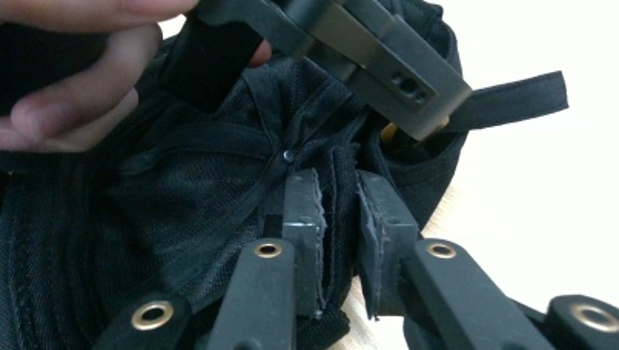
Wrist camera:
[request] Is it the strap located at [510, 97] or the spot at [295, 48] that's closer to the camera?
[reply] spot at [295, 48]
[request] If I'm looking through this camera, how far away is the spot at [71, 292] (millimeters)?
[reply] 112
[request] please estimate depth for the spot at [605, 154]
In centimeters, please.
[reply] 17.0
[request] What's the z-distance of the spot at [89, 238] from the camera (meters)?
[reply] 0.136
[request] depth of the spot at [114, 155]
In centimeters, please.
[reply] 16.7
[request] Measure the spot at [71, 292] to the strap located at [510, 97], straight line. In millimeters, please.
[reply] 174
